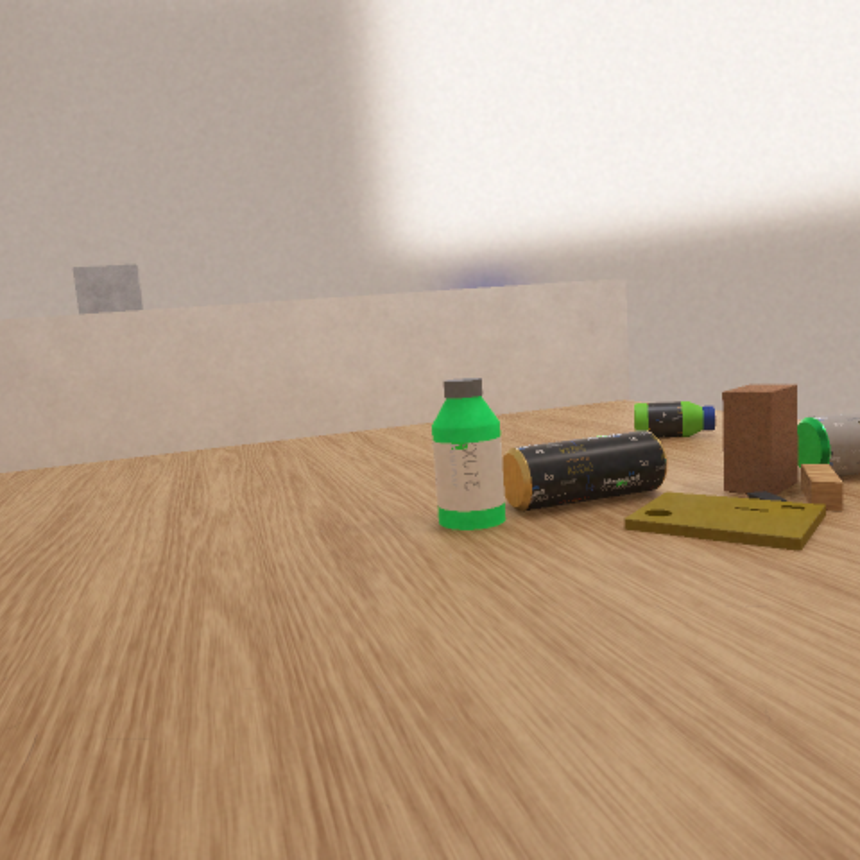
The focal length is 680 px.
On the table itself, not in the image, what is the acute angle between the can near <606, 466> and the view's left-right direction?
19 degrees
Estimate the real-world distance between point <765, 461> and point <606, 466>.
125 millimetres
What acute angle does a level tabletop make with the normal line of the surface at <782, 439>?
0 degrees
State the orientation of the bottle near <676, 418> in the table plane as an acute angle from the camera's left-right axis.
15 degrees
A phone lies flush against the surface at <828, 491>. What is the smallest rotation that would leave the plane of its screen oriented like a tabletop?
89 degrees
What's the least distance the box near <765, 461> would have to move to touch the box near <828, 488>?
10 millimetres
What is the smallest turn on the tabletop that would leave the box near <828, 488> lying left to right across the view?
69 degrees
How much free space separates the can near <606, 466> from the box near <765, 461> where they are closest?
45 millimetres
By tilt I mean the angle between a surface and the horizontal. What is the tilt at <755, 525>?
2 degrees
